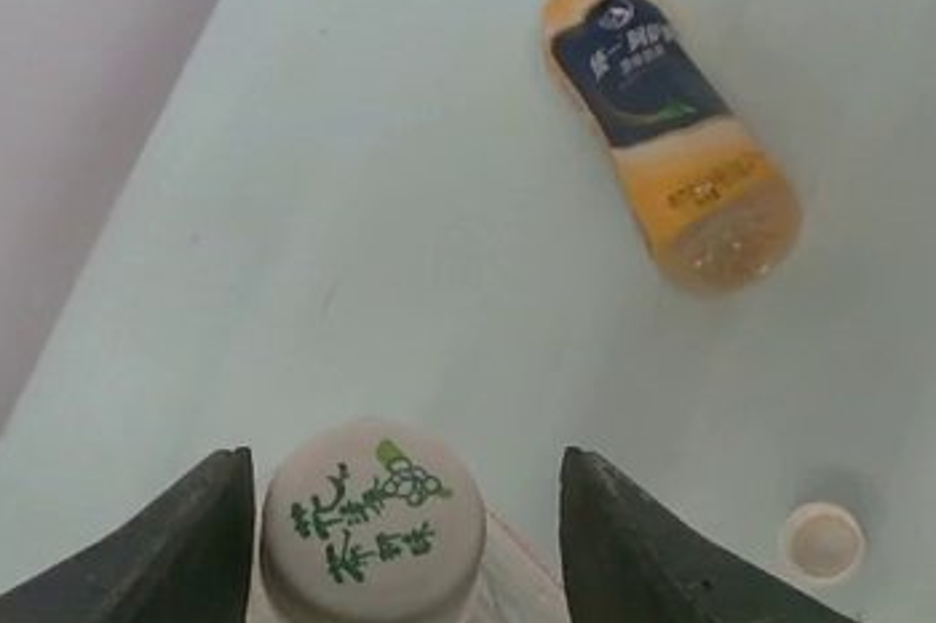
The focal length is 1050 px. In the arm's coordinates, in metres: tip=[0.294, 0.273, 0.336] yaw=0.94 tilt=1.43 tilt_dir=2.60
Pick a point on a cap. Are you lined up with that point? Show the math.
Cap: pixel (375, 512)
Spot straight below the gripper: (404, 474)
Error right in the image ≈ 0.003 m
Error up in the image ≈ -0.009 m
Image right, in the arm's axes = (cos(yaw), sin(yaw)) = (cos(0.94), sin(0.94)) = (0.590, 0.808)
Image up, in the arm's axes = (-sin(yaw), cos(yaw)) = (-0.808, 0.590)
Move = error right × image right + error up × image up = 0.003 × (0.590, 0.808) + (-0.009) × (-0.808, 0.590) = (0.009, -0.003) m
Goal = tip + move = (0.294, 0.273) + (0.009, -0.003) = (0.303, 0.270) m
Length of the move = √(0.009² + (-0.003)²) = 0.009 m
Lined up (within 0.02 m)? 0.009 < 0.02, so yes
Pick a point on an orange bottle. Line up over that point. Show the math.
Orange bottle: pixel (712, 204)
Spot straight below the gripper: (404, 474)
Error right in the image ≈ -0.012 m (as if seen from straight overhead; perspective puts the point's pixel right of the landing spot)
Error up in the image ≈ 0.214 m
Image right, in the arm's axes = (cos(yaw), sin(yaw)) = (cos(0.94), sin(0.94)) = (0.590, 0.808)
Image up, in the arm's axes = (-sin(yaw), cos(yaw)) = (-0.808, 0.590)
Move = error right × image right + error up × image up = -0.012 × (0.590, 0.808) + 0.214 × (-0.808, 0.590) = (-0.180, 0.117) m
Goal = tip + move = (0.294, 0.273) + (-0.180, 0.117) = (0.114, 0.390) m
Length of the move = √((-0.180)² + 0.117²) = 0.215 m
Already lined up (within 0.02 m)? 0.215 ≥ 0.02, so no
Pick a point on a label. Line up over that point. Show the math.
Label: pixel (624, 62)
Spot straight below the gripper: (404, 474)
Error right in the image ≈ -0.040 m (as if seen from straight overhead; perspective puts the point's pixel right of the landing spot)
Error up in the image ≈ 0.305 m
Image right, in the arm's axes = (cos(yaw), sin(yaw)) = (cos(0.94), sin(0.94)) = (0.590, 0.808)
Image up, in the arm's axes = (-sin(yaw), cos(yaw)) = (-0.808, 0.590)
Move = error right × image right + error up × image up = -0.040 × (0.590, 0.808) + 0.305 × (-0.808, 0.590) = (-0.270, 0.148) m
Goal = tip + move = (0.294, 0.273) + (-0.270, 0.148) = (0.024, 0.421) m
Length of the move = √((-0.270)² + 0.148²) = 0.308 m
Already lined up (within 0.02 m)? 0.308 ≥ 0.02, so no
